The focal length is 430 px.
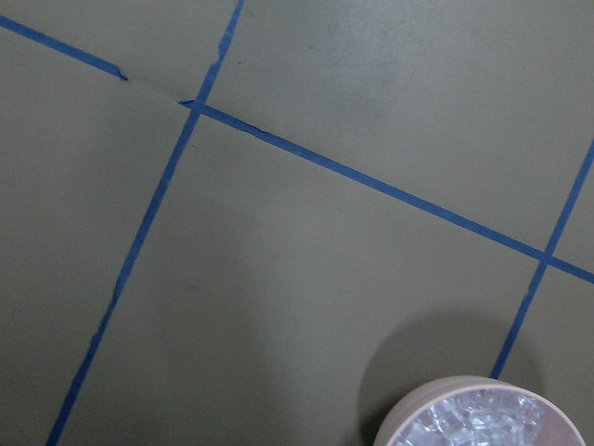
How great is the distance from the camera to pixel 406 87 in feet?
1.46

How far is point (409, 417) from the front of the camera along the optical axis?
14.13 inches

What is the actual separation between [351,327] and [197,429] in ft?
0.63

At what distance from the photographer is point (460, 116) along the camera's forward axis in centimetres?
45.0

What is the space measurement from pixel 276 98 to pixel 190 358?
0.918 feet

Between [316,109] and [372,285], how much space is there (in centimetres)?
19.2

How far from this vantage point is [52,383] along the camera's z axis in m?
0.43

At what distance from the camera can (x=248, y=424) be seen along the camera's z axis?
44.7cm

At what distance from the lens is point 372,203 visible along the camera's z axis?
1.468 feet

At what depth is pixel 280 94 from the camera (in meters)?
0.44

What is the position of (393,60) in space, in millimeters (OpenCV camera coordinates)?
(98, -166, 443)

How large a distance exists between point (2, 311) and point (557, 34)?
639mm

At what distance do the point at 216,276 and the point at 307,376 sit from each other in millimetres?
142

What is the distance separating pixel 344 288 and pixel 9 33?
0.42 m

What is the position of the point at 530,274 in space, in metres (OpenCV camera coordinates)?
(0.250, 0.057, 0.462)

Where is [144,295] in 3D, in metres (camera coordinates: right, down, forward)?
(-0.156, 0.075, 0.434)

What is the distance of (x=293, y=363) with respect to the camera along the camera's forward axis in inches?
17.62

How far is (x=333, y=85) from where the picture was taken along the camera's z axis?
0.44m
